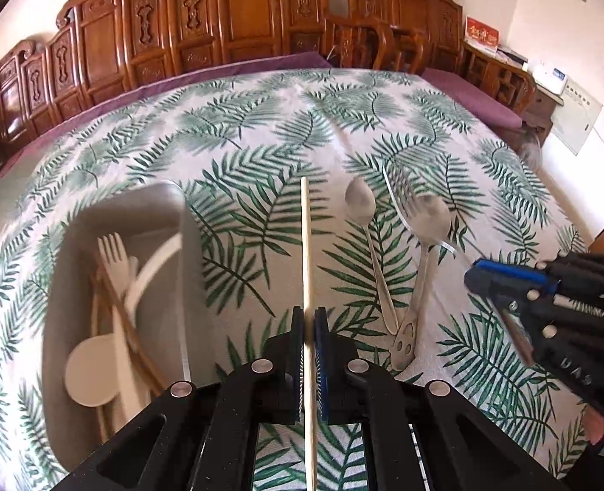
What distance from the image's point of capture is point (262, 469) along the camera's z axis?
116mm

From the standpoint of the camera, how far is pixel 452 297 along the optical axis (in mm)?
187

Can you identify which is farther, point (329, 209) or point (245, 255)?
point (329, 209)

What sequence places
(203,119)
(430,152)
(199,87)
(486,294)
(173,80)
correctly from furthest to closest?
(173,80) → (199,87) → (203,119) → (430,152) → (486,294)

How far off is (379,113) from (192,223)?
33.7 cm

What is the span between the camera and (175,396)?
6.1cm

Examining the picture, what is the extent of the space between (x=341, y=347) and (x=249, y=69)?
1.034 m

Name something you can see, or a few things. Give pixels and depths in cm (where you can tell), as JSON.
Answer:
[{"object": "grey tray", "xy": [191, 258]}, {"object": "fork", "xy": [117, 258], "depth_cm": 17.2}, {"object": "leaf-print tablecloth", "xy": [268, 131], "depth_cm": 31.9}, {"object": "pale chopstick", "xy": [305, 238]}, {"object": "round-bowled spoon", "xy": [91, 370]}]

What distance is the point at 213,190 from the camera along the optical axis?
251 mm

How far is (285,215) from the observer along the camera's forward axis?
0.233 metres

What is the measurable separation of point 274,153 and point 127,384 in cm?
26.8

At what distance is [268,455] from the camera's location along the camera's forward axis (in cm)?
12.2

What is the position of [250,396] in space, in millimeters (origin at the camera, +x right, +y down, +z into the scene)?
(-15, 42, 63)

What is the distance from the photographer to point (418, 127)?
0.349 meters

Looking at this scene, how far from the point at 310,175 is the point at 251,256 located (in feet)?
0.365

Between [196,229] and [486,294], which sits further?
[196,229]

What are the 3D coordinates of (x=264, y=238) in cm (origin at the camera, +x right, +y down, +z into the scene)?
(-3.1, -0.6, 21.8)

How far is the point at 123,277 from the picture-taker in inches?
6.66
